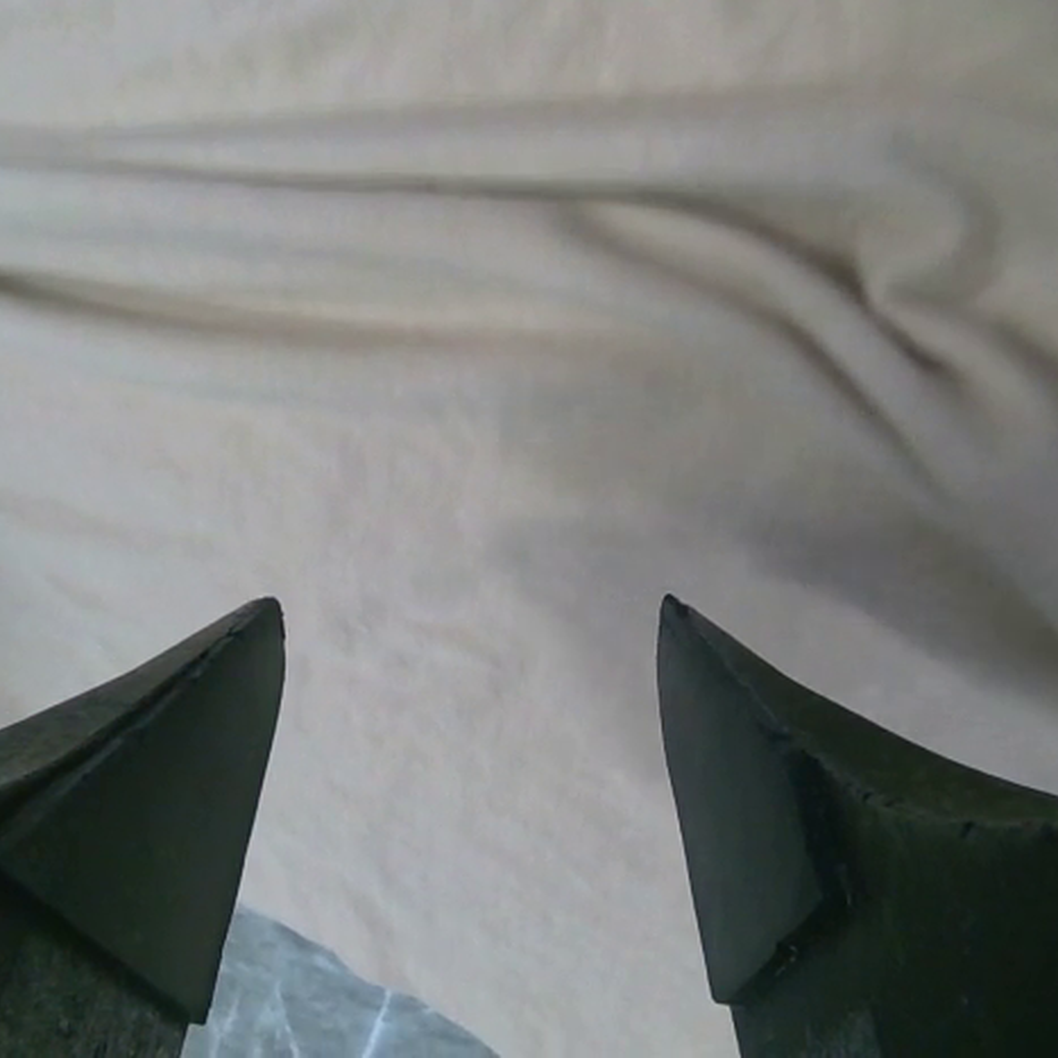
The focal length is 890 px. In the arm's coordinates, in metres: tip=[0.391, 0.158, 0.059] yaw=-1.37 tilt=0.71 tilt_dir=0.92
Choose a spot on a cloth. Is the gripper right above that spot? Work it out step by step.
Cloth: pixel (463, 311)
Where the gripper would land: (575, 535)
Offset right in the picture ≈ -0.026 m
Offset up in the picture ≈ 0.044 m
Picture right, in the arm's axes = (cos(yaw), sin(yaw)) = (cos(-1.37), sin(-1.37)) = (0.199, -0.980)
Picture up, in the arm's axes = (-sin(yaw), cos(yaw)) = (0.980, 0.199)
Move = offset right × picture right + offset up × picture up = -0.026 × (0.199, -0.980) + 0.044 × (0.980, 0.199) = (0.038, 0.034) m
Goal = tip + move = (0.391, 0.158) + (0.038, 0.034) = (0.429, 0.192) m
Distance to move = √(0.038² + 0.034²) = 0.051 m
Lined up (within 0.02 m)? 0.051 ≥ 0.02, so no
